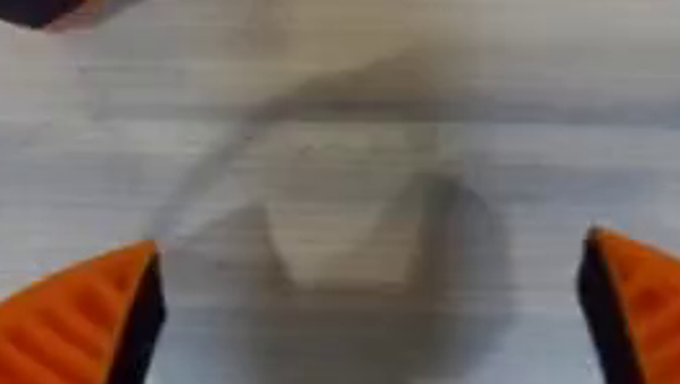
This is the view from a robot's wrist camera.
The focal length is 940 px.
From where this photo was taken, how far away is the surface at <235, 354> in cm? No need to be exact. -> 29 cm from the camera.
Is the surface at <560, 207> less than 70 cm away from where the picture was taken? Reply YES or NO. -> YES
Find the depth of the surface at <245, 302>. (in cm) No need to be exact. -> It's roughly 29 cm from the lens.
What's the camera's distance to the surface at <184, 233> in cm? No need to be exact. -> Close to 28 cm.
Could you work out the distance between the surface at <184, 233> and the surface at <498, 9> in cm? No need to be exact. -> The distance is about 12 cm.
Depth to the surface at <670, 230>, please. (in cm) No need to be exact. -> About 28 cm from the camera.
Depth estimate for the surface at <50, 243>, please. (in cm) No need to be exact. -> About 29 cm.
